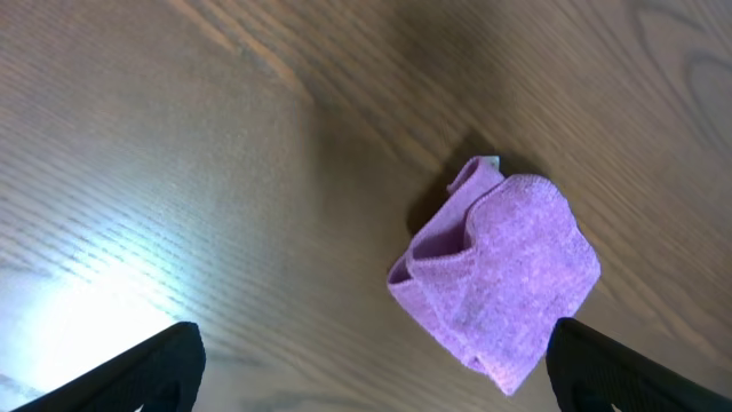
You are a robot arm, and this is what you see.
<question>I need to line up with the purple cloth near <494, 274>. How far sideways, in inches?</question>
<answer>Right 3.8in.</answer>
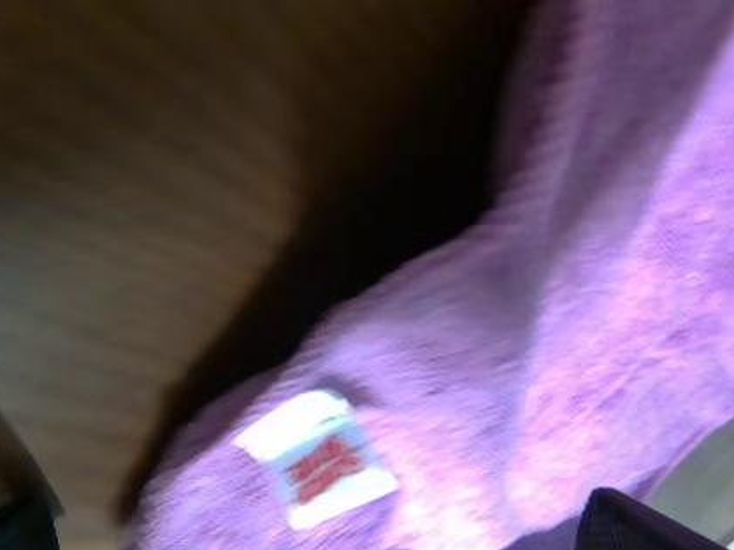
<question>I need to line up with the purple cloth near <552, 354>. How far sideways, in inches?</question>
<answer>Right 2.5in.</answer>
